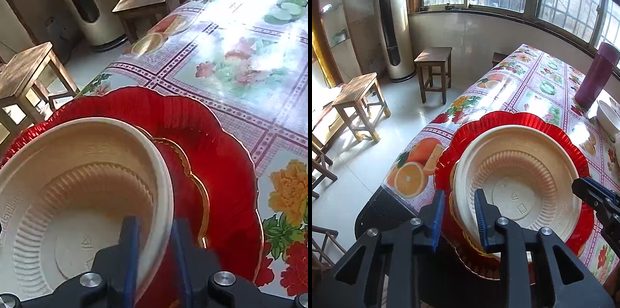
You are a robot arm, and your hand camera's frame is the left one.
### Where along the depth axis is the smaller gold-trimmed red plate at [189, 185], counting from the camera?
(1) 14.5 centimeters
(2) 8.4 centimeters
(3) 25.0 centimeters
(1) 14.5 centimeters

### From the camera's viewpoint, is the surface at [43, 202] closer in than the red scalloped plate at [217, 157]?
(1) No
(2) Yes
(1) No

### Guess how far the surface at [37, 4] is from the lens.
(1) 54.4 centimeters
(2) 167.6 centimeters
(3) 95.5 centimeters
(2) 167.6 centimeters

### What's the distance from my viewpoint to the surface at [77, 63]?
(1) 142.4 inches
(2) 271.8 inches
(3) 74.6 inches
(3) 74.6 inches

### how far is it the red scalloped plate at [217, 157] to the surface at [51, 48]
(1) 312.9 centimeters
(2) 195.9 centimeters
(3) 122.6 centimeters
(3) 122.6 centimeters

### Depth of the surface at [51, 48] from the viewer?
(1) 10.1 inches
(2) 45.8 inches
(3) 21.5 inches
(2) 45.8 inches

